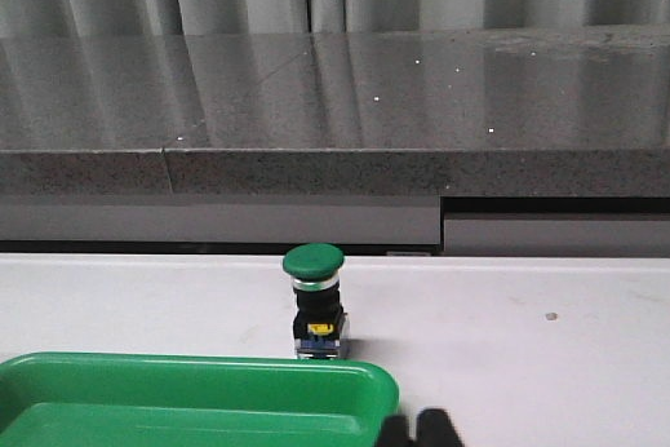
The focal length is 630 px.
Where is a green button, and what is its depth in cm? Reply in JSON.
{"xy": [311, 262], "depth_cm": 38.7}
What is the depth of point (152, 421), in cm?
38.3
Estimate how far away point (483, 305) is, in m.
0.481
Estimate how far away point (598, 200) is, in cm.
52.1
